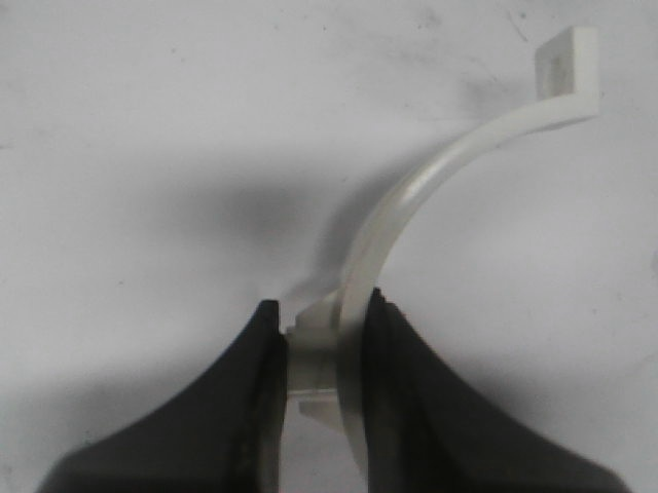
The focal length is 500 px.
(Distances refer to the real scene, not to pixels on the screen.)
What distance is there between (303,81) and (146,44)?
4.6 centimetres

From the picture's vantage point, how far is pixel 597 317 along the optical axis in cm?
17.0

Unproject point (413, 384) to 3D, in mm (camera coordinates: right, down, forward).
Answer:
(14, 27, 84)

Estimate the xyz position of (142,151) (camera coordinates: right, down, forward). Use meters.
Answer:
(-0.054, -0.021, 0.145)

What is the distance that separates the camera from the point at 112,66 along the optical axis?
0.144 m

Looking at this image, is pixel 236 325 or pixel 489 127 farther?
pixel 236 325

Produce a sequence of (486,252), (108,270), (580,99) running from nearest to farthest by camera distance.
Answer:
(580,99) < (108,270) < (486,252)

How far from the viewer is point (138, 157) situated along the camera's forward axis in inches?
5.69

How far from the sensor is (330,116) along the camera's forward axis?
15.5cm

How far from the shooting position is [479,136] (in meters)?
0.124

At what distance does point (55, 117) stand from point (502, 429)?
0.135 metres

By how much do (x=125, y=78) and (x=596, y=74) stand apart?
0.124m

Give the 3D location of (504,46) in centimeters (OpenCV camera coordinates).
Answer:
(5.7, -5.8, 16.7)

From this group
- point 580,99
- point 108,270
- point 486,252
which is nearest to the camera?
point 580,99

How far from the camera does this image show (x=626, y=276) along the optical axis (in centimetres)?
17.3

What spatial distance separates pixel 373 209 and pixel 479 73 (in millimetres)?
57

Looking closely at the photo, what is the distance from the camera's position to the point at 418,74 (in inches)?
6.35

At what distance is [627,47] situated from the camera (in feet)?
0.578

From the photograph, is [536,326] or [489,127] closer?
[489,127]

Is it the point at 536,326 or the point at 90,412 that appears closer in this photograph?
the point at 90,412

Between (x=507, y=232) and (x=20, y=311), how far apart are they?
0.479ft

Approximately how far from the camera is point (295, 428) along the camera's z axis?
0.150 meters

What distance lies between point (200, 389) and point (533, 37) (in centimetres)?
15.3
